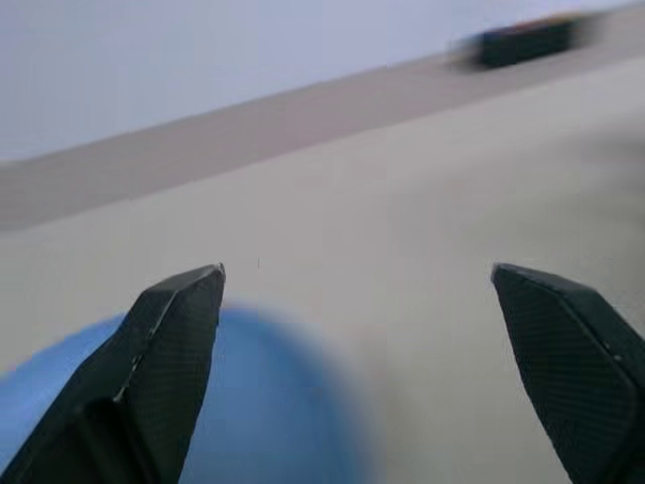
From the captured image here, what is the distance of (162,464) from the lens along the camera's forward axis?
0.065 m

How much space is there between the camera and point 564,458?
0.239 ft

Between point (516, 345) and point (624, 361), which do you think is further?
point (516, 345)

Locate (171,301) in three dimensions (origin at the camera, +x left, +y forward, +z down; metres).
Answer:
(0.027, 0.071, 0.011)

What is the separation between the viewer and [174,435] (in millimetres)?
69

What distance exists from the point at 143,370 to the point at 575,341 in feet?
0.235

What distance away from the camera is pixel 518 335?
3.55 inches

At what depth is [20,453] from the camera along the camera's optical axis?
0.174 ft

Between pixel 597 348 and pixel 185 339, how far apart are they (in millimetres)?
71

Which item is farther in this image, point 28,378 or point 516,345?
point 28,378

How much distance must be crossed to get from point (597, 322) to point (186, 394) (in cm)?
7.4

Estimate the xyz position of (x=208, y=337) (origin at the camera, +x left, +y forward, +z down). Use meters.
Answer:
(0.025, 0.088, 0.021)

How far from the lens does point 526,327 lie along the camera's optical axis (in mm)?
86

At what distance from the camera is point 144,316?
0.068m

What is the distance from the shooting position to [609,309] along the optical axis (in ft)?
0.228

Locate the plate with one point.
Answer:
(273, 404)

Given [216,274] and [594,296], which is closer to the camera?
[594,296]
